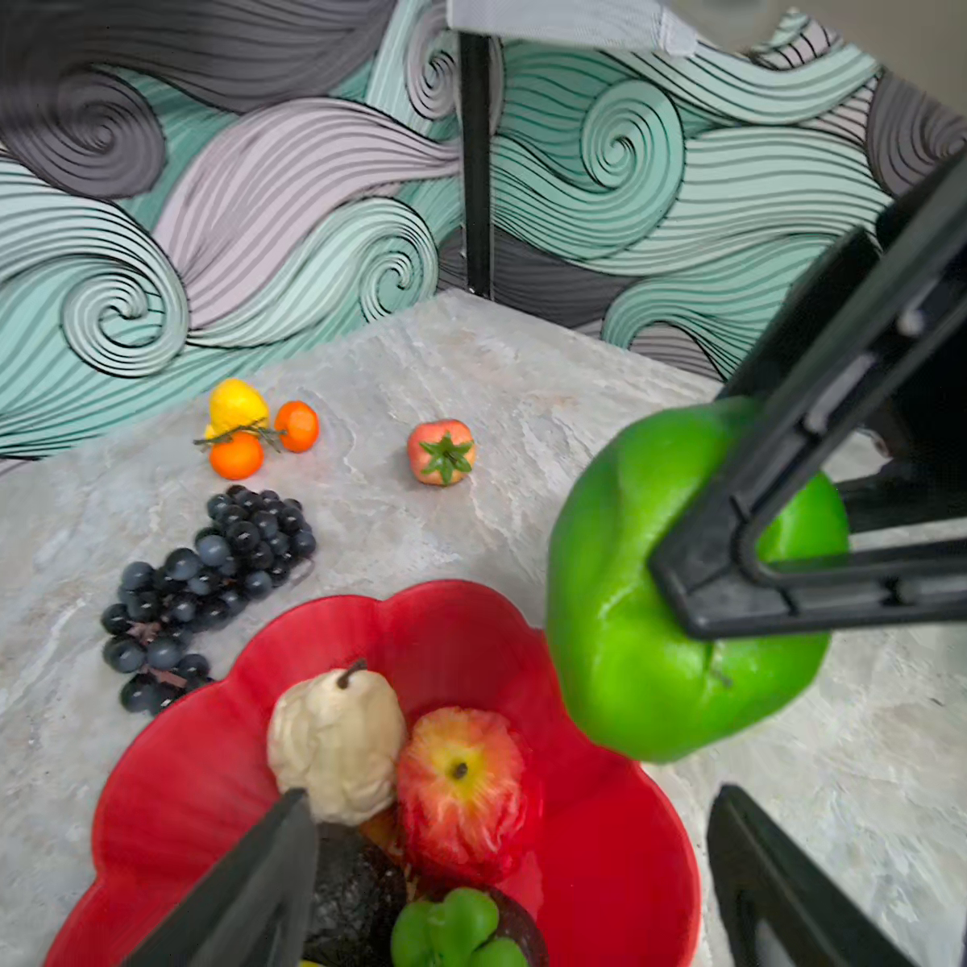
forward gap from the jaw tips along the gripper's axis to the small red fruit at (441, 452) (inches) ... 13.8
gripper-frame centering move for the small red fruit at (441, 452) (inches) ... 2.3 to the left, 3.4 down
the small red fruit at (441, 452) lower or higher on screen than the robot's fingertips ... higher
